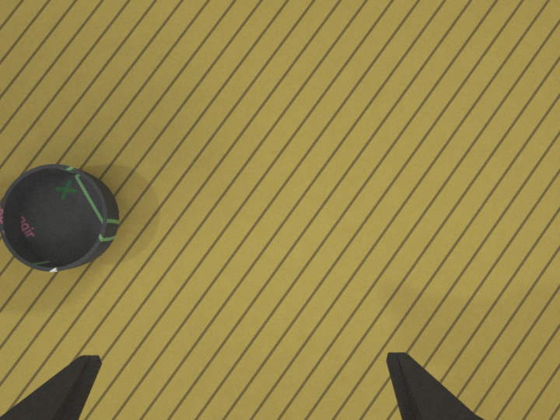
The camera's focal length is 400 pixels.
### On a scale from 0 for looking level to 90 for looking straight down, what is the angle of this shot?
roughly 87 degrees

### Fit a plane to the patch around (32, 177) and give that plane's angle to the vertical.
roughly 2 degrees

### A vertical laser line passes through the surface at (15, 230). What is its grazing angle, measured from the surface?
roughly 2 degrees

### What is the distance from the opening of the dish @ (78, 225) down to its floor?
roughly 13 mm

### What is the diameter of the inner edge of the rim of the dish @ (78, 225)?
roughly 47 mm

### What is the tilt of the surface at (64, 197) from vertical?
roughly 90 degrees

